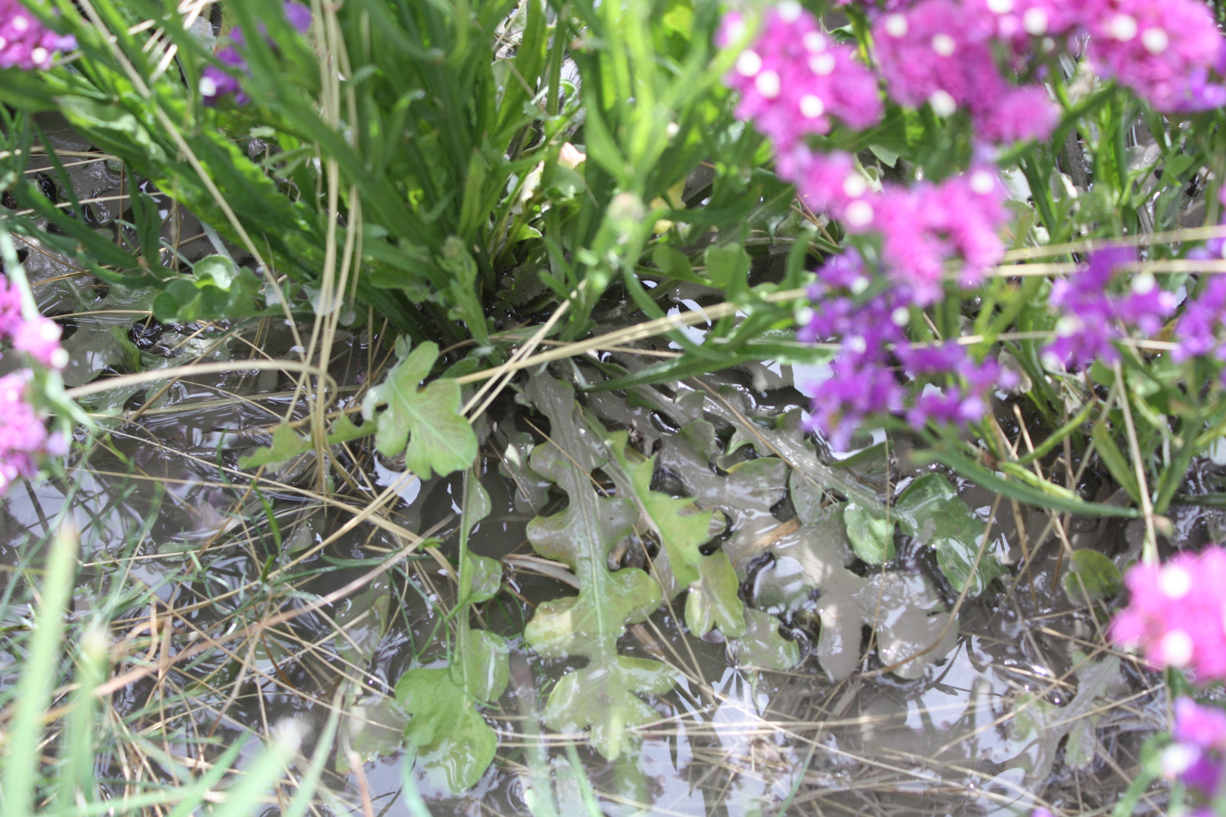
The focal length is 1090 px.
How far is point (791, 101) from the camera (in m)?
0.260
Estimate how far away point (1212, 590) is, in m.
0.242
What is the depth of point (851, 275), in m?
0.280
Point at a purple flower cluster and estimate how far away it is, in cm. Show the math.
Position in the image: (907, 218)
Opposite edges: (777, 167), (1003, 255)
Apparent size = sqrt((1003 - 777)^2 + (255 - 167)^2) = 243 px
Actual size ≈ 5.8 cm
Distance = focal length * actual size / apparent size = 1090 * 5.8 / 243 = 26.0 cm
